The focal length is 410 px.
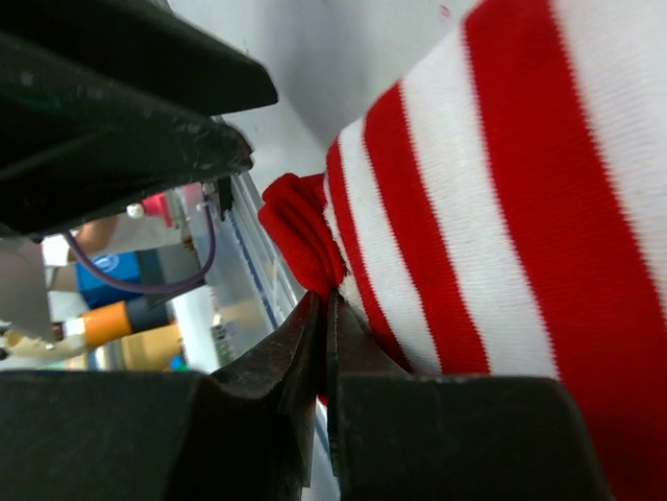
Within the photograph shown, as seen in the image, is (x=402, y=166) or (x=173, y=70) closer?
(x=402, y=166)

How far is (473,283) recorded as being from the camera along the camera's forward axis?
7.3cm

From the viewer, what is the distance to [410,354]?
0.10 m

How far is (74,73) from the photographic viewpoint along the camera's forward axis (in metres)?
0.10

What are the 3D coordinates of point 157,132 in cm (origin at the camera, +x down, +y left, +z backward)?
(-3.2, 5.0, -11.1)

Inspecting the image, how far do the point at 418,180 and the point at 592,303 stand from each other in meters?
0.04

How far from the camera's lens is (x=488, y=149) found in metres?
0.06

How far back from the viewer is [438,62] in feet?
0.23

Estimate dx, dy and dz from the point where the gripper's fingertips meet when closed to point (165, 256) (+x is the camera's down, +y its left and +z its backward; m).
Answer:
(0.022, 0.914, -1.972)

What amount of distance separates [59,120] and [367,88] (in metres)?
0.08

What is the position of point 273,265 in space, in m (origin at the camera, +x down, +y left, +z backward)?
(0.011, 0.044, -0.264)

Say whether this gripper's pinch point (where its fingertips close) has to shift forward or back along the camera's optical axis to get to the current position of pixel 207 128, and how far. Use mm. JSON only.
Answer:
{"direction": "back", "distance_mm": 38}

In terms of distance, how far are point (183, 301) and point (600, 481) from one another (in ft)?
7.46

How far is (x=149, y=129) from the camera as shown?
0.362ft

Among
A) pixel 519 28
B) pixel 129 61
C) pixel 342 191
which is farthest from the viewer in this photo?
pixel 129 61

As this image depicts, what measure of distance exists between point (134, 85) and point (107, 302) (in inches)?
96.75

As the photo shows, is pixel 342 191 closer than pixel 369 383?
No

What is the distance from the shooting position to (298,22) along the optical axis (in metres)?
0.14

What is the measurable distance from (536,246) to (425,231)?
23 millimetres

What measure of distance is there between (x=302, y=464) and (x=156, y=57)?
0.12 metres

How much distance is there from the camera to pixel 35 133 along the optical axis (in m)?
0.11

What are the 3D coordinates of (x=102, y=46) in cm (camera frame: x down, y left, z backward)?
(-6.2, 7.4, -12.5)

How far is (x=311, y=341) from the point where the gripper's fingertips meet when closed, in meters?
0.05

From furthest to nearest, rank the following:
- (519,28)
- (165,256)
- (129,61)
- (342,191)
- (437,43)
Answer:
(165,256)
(129,61)
(342,191)
(437,43)
(519,28)

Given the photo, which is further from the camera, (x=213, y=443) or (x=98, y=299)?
(x=98, y=299)

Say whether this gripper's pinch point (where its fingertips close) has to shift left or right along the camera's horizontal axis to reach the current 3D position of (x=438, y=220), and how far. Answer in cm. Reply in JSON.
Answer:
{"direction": "right", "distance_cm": 2.3}

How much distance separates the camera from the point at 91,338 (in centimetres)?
214.3
